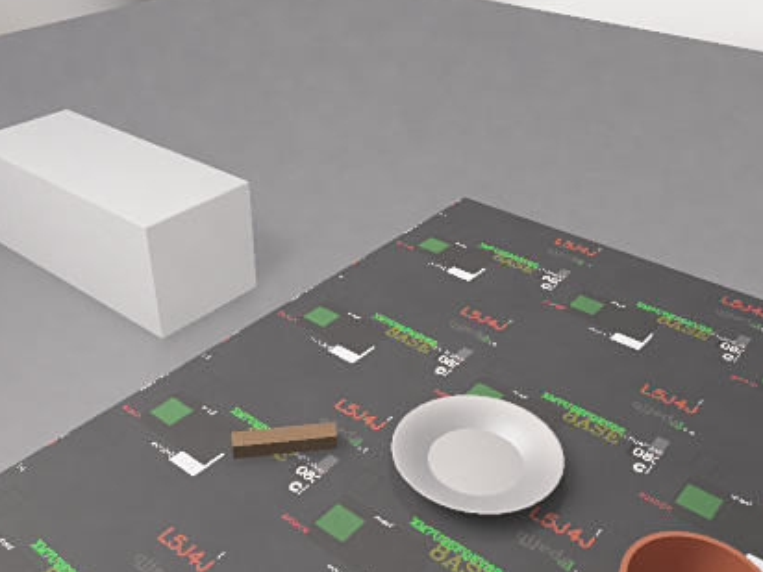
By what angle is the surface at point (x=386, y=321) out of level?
around 0 deg
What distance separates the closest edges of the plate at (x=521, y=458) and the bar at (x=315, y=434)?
around 5.4 cm
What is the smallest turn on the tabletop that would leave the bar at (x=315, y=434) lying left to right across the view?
around 10 deg
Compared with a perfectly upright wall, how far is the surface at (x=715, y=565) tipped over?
around 4 deg
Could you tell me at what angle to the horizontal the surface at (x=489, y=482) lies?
around 0 deg
